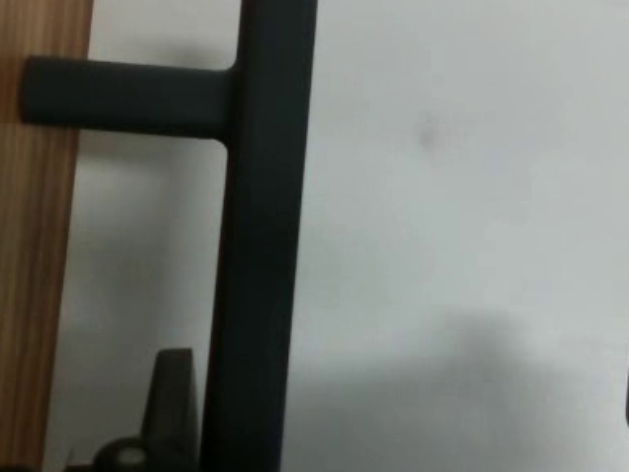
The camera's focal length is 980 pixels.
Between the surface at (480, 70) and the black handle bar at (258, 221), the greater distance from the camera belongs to the surface at (480, 70).
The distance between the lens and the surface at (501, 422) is nine inches.
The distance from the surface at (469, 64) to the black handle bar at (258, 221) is four inches.
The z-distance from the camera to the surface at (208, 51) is ten inches.
